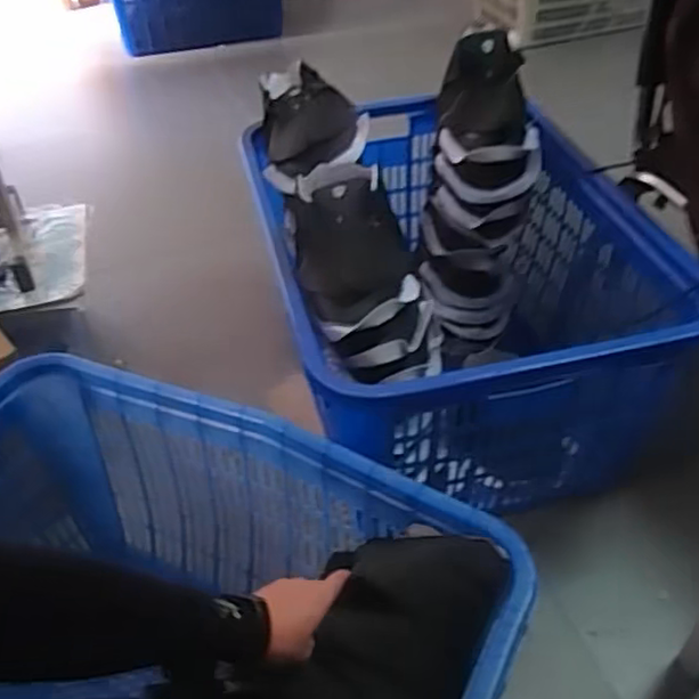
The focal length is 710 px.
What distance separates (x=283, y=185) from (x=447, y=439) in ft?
1.90

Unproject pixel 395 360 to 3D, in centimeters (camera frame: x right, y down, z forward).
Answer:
(6.4, 1.9, 102.2)

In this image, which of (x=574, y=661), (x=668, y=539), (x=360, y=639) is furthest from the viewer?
(x=668, y=539)

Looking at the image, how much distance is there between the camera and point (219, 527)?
1.05 metres

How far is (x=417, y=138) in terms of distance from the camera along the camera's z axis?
157.1 centimetres

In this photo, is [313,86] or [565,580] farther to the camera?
[313,86]

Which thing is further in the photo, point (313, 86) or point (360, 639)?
point (313, 86)

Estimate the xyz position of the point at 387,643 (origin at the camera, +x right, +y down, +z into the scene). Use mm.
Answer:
(37, 299, 704)

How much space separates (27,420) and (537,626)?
814 millimetres

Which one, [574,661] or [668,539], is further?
[668,539]

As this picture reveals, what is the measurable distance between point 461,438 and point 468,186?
0.60 metres

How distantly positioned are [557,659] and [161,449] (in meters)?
0.67

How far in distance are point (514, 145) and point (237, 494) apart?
31.87 inches

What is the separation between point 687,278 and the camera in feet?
3.46

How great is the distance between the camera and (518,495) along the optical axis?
1230 mm

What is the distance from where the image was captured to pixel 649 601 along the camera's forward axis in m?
1.08

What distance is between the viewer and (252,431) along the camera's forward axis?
0.89 meters

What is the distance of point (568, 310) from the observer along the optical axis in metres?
1.40

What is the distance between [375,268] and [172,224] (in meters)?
1.07

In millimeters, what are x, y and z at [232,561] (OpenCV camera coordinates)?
(-182, 328, 1072)

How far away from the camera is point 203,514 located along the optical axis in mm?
1053

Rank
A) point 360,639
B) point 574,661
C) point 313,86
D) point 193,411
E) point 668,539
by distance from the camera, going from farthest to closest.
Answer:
point 313,86
point 668,539
point 574,661
point 193,411
point 360,639

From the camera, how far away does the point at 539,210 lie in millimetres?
1437
